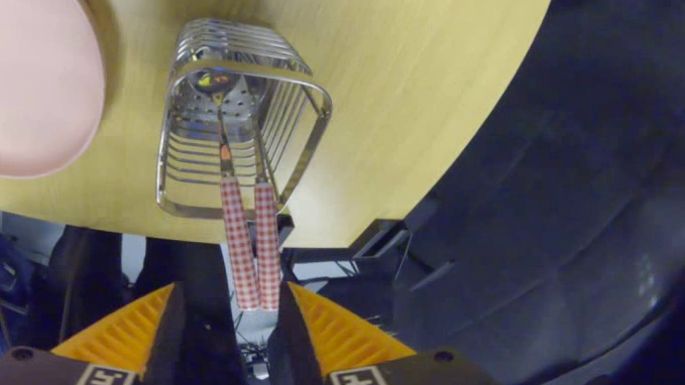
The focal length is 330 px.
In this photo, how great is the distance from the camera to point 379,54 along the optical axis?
25.4 cm

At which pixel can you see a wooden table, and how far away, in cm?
[376,13], 22.1 cm

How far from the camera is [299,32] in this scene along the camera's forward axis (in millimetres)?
212

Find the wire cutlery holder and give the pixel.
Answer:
[195, 129]

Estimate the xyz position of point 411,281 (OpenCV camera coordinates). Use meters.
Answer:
(0.283, 0.393, 1.201)

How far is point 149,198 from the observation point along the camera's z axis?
0.937 feet

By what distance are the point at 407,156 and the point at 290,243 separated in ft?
0.654

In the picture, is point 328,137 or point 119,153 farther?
point 328,137

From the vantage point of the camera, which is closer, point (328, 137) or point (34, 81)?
point (34, 81)

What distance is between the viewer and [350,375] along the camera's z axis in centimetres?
7.4

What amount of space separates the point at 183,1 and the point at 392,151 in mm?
270

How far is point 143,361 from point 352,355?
62 millimetres

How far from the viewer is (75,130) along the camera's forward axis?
18.2cm

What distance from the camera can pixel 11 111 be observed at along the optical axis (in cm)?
15.0

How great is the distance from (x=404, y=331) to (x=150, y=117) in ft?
4.063

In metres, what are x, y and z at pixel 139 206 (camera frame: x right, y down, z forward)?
(-0.205, 0.022, 0.289)

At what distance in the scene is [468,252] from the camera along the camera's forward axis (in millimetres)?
1082

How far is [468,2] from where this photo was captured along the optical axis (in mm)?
239

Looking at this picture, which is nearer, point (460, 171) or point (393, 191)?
point (393, 191)
